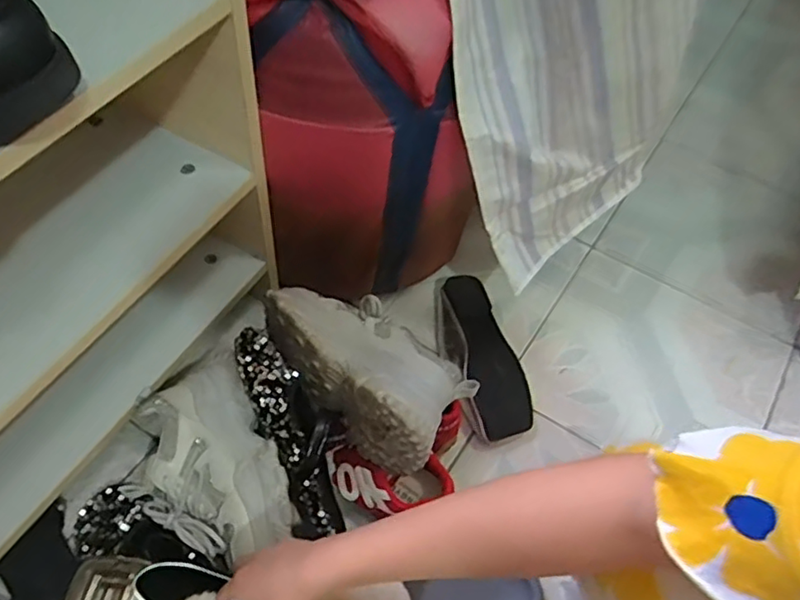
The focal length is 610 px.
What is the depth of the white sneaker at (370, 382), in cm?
63.8
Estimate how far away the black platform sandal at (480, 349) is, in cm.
78.7
